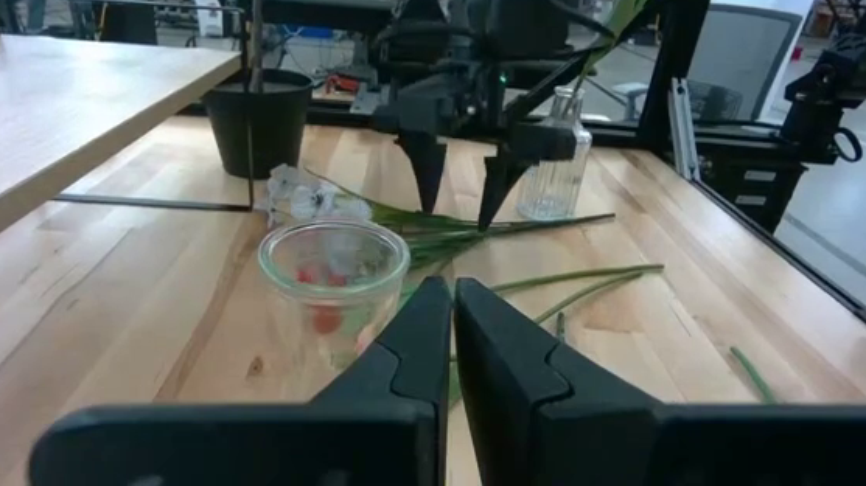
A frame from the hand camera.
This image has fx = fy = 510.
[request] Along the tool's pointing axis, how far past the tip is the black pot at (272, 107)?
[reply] approximately 41.1 cm
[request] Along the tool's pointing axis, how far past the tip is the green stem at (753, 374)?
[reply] approximately 17.1 cm
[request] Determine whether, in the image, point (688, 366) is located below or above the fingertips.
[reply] below
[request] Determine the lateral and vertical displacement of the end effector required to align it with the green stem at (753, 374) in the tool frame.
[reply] right: 21.3 cm, then down: 15.4 cm
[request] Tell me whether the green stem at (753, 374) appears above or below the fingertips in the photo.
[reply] below
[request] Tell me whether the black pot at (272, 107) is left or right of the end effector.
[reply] left
